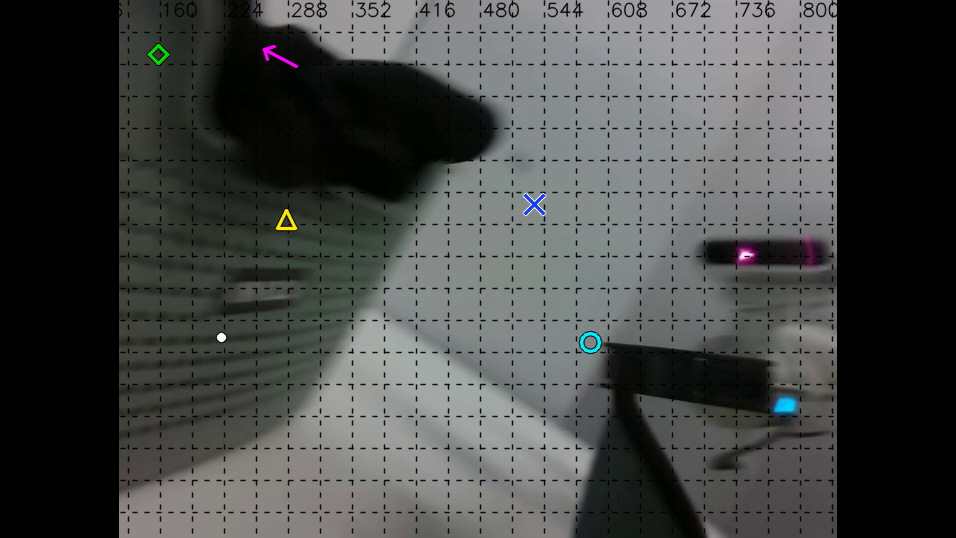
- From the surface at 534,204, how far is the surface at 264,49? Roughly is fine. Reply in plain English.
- My estimate is 63 cm.
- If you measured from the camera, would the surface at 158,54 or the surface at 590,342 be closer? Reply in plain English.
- The surface at 158,54, by the look of it.
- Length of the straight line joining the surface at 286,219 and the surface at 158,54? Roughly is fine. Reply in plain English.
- Just about 10 cm.
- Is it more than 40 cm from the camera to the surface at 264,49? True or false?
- False.
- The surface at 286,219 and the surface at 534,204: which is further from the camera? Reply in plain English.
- The surface at 534,204, it's more distant.
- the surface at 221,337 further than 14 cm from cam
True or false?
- True.
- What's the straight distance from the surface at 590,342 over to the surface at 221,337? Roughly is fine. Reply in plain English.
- About 59 cm, straight-line.
